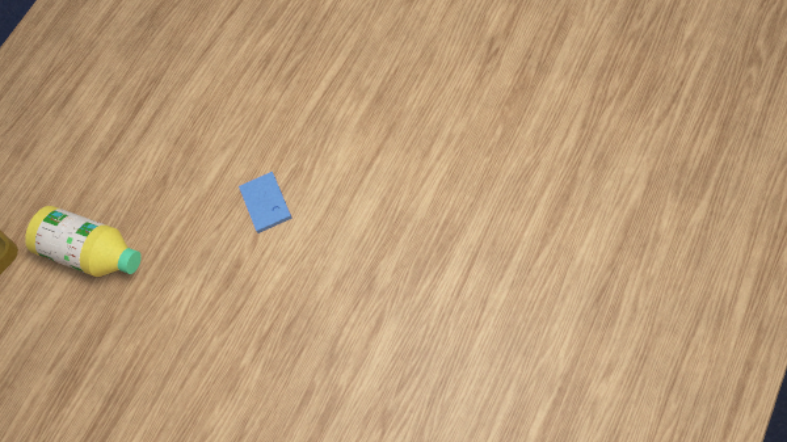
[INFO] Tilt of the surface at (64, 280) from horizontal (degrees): 0
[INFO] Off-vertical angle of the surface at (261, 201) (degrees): 90
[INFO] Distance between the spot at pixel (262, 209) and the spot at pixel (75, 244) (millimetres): 232
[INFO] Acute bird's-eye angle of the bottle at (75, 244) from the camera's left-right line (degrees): 21
